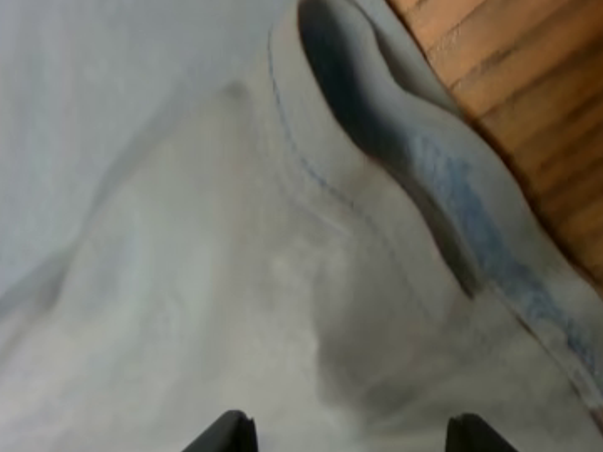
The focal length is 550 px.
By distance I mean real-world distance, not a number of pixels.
Question: How long would a straight line from point (201, 246) to point (376, 129) be?
Answer: 2.2 in

Question: What depth would a depth sensor at the camera report for point (359, 270)?
Answer: 5.0 in

Question: I'd like to know the distance between point (590, 144) and point (536, 385).
Answer: 2.2 in

Question: What's nearer the camera in this picture, point (201, 246) or point (376, 129)?
Answer: Point (376, 129)

Question: Please verify whether the lens is less than 4 in from point (464, 431). Yes or no?
Answer: Yes

Question: Need depth of point (578, 278) from the camera.
Answer: 4.3 in

Question: Point (578, 278) from point (359, 270), distance?
Answer: 1.9 in

